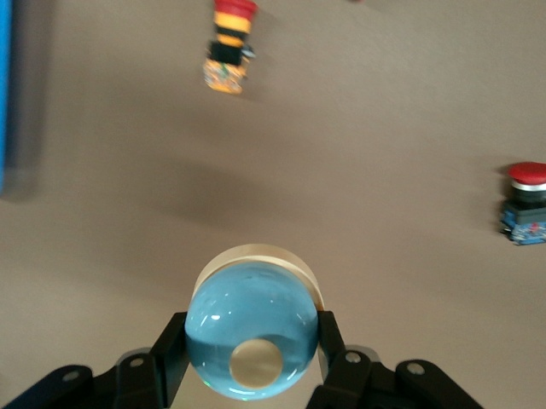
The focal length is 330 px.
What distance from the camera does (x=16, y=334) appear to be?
464 millimetres

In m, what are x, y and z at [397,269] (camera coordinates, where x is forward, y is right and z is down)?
(0.378, 0.140, 0.073)

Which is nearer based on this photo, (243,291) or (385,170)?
(243,291)

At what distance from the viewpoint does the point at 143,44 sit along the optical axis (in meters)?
0.314

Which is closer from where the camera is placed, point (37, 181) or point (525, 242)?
point (525, 242)

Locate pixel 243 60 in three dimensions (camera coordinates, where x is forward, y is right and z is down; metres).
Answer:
(0.290, -0.028, -0.128)

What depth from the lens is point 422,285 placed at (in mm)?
383

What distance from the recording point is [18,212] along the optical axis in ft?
1.283

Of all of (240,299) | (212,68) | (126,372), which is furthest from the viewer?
(212,68)

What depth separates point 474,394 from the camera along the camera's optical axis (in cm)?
43.6

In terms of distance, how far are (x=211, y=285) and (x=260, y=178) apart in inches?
8.90

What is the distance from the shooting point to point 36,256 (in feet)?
1.355

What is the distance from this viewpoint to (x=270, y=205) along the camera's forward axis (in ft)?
1.190

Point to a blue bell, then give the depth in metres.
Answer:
(252, 334), 0.123 metres

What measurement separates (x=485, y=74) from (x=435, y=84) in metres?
0.044

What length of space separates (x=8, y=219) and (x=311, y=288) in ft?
1.373

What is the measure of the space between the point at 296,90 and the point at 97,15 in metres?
0.200

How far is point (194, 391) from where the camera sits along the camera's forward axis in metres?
0.477
